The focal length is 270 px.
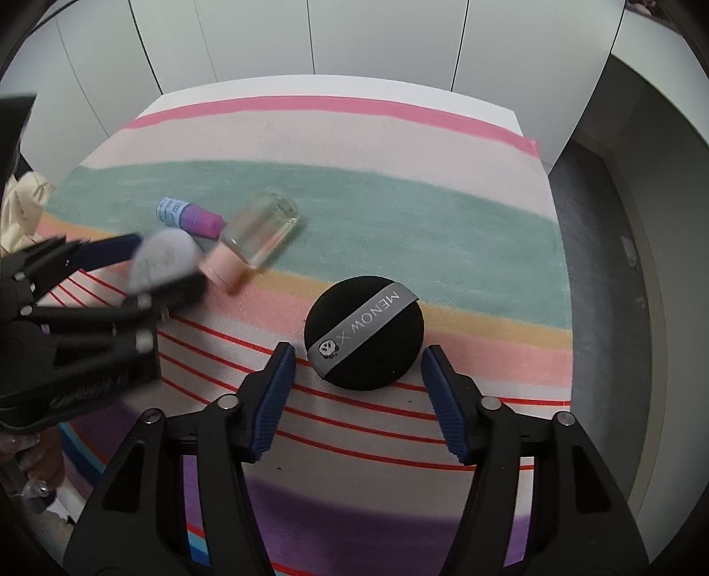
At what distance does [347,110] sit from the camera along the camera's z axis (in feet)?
0.73

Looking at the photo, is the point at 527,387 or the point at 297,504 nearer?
the point at 297,504

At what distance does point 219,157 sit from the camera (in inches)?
7.78

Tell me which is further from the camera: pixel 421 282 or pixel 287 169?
pixel 287 169

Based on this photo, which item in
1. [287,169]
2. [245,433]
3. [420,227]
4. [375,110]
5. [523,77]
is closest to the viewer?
[245,433]

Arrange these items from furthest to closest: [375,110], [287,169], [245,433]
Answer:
[375,110], [287,169], [245,433]

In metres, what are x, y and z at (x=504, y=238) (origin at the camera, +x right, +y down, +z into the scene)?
(0.097, -0.027, 0.158)

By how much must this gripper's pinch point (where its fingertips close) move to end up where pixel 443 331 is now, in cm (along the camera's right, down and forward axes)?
(4.3, -1.0, 0.4)

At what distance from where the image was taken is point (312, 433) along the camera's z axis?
0.11 m

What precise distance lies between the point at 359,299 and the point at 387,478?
3.40 inches

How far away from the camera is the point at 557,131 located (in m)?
0.63

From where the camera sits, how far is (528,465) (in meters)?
0.10

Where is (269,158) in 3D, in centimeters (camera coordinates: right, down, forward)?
(-6.8, -9.5, 19.2)

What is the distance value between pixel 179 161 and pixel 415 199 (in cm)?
21.7

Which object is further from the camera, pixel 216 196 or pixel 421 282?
pixel 216 196

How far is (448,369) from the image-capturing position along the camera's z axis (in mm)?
95

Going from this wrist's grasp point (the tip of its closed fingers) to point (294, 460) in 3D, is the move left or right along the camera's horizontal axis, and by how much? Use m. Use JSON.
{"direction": "left", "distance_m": 0.030}

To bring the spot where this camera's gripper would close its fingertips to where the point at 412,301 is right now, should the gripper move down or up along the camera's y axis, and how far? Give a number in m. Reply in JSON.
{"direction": "up", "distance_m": 0.027}

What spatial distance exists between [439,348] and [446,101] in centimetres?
26.2

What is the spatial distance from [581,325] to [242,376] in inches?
33.54

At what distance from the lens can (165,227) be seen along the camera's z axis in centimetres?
16.6

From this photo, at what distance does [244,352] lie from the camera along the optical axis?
12.9cm

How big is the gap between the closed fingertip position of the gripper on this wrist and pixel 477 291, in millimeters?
75

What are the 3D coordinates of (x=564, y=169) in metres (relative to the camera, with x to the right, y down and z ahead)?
(0.923, -0.490, 0.874)

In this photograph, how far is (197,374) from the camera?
0.12 meters

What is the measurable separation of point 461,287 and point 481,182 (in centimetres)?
9.3

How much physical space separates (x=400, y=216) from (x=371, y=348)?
8.7cm
